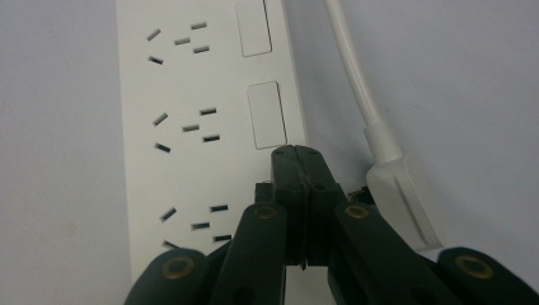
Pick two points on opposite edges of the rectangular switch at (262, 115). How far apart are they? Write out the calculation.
Real size ≈ 1.4 cm
Opposite edges: (250, 118), (282, 113)
Size in pixels = √((282 - 250)² + (118 - 113)²) = 32 px
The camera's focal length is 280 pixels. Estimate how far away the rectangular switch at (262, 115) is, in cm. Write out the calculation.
Distance = focal length · real size / size in pixels = 280 · 1.4 / 32 = 12.2 cm
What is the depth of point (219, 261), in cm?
6.6
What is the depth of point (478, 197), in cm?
12.8
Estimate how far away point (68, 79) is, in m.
0.169
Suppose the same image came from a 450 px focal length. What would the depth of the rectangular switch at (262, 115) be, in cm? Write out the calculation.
Distance = focal length · real size / size in pixels = 450 · 1.4 / 32 = 19.7 cm
